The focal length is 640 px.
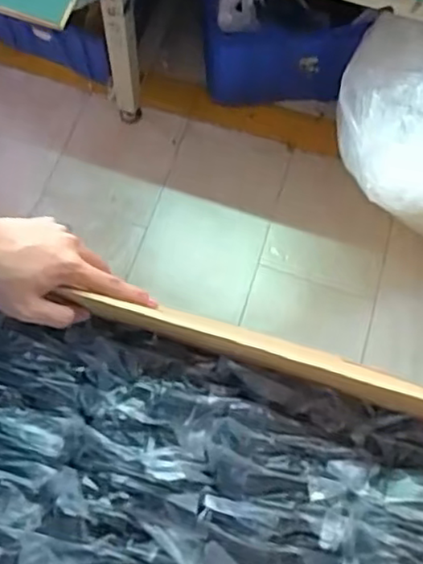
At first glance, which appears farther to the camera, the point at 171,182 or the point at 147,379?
the point at 171,182

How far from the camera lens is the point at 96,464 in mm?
575

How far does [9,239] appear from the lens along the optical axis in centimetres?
55.6

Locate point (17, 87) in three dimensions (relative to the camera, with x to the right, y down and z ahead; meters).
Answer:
(-0.572, -0.572, 1.808)

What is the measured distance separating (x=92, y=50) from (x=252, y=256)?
67.8cm

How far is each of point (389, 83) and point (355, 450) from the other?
2.587 feet

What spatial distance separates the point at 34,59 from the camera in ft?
5.855

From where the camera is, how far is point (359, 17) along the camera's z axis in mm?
1414

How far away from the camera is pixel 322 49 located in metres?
1.520

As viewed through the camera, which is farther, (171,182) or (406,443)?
(171,182)

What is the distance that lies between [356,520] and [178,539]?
0.144 m

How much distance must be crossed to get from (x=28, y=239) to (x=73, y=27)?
1154 mm

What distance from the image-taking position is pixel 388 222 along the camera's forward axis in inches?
64.81

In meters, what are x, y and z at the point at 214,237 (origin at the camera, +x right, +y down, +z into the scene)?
(0.006, -0.127, 1.704)

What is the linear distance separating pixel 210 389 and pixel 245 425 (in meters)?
0.044

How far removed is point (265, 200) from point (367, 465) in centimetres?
117.9

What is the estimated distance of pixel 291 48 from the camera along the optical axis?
1531 mm

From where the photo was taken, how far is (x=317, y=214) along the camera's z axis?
5.546ft

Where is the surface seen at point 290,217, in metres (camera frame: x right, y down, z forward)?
(0.208, -0.179, 1.700)

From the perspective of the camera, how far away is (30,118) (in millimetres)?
1800
